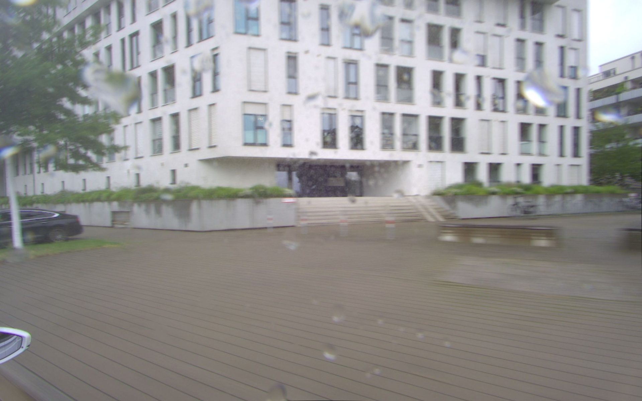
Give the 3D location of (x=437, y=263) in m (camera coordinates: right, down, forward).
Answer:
(2.54, 1.20, 7.18)

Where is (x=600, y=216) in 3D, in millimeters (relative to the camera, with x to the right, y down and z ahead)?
(16711, 562, 19682)

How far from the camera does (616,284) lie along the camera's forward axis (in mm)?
5296

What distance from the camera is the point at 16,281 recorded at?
22.0ft

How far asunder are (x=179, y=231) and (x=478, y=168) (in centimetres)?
1962

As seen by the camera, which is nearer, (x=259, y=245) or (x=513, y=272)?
(x=513, y=272)

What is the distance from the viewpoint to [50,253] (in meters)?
9.76

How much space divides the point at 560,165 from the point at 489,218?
36.7 ft

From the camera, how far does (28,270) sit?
25.2 ft

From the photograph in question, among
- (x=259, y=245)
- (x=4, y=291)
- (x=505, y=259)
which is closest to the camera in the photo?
(x=4, y=291)

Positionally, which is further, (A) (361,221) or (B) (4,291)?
(A) (361,221)

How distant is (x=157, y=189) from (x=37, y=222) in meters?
6.14

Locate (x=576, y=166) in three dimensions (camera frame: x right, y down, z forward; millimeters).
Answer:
(20075, -3028, 25820)

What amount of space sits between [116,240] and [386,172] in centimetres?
1660

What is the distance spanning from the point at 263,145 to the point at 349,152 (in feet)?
16.9

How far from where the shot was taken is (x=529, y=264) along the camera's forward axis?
6.93 metres

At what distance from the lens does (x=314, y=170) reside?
2713cm

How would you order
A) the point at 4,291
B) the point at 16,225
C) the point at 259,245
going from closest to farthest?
the point at 4,291 < the point at 259,245 < the point at 16,225

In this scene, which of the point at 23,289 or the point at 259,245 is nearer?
the point at 23,289

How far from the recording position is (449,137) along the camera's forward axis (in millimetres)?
22039

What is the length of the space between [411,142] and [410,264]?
53.0 ft

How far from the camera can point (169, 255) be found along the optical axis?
30.0 feet

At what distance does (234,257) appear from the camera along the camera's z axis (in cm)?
849
